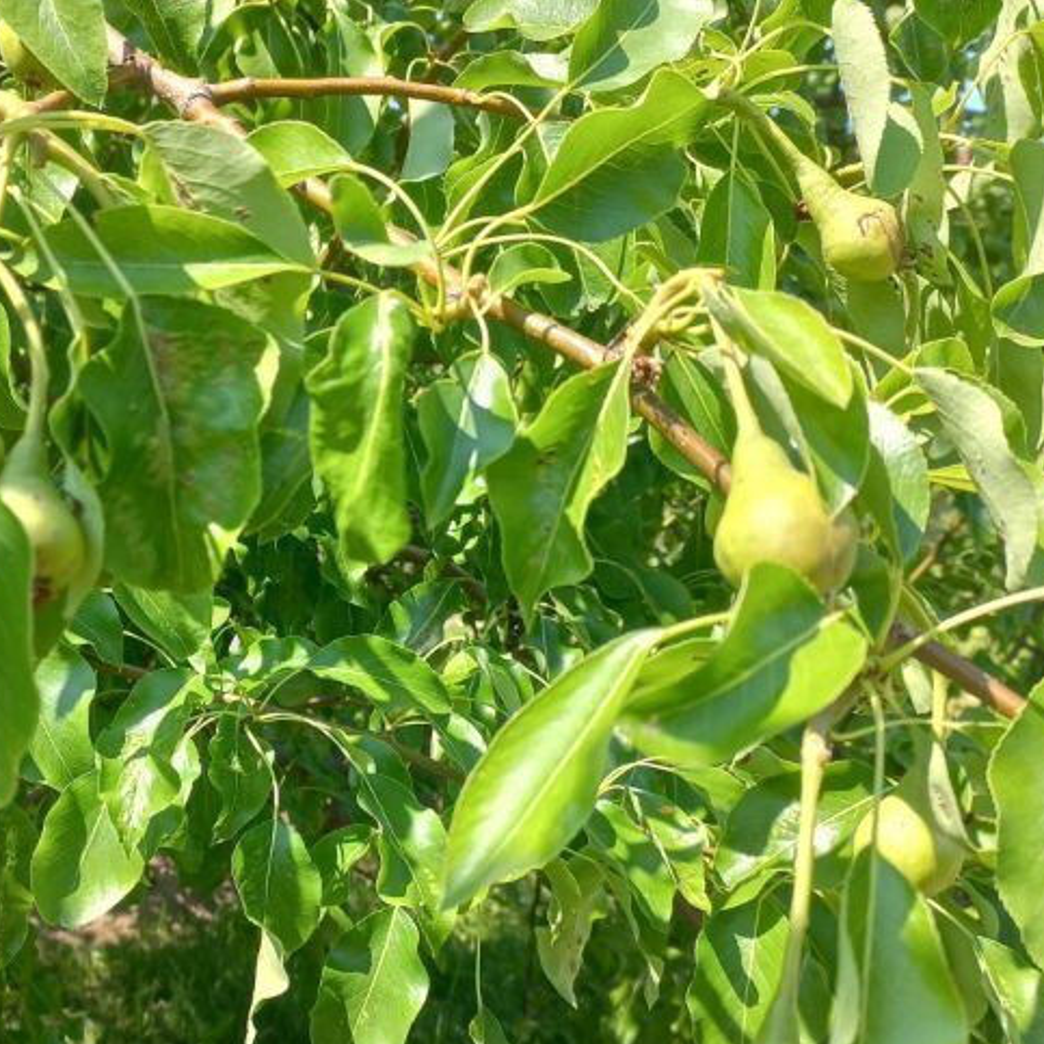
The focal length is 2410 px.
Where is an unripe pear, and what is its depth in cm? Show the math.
Pixel: (777, 517)
Opposite edges: (733, 448), (824, 591)
Size in pixels = sqrt((824 - 733)^2 + (591 - 448)^2) = 169 px
Real size: about 3.1 cm
Distance = focal length * real size / size in pixels = 2410 * 3.1 / 169 = 44.2 cm
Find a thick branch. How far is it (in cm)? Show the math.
Pixel: (554, 340)
Opposite edges: (106, 35), (1021, 703)
Size in pixels = sqrt((1021 - 106)^2 + (703 - 35)^2) = 1133 px
Real size: about 26.8 cm
Distance = focal length * real size / size in pixels = 2410 * 26.8 / 1133 = 57.0 cm
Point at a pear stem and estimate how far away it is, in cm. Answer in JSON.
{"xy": [802, 893], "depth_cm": 41.9}
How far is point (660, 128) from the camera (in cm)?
58.0
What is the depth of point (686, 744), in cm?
42.0
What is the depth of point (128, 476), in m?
0.465
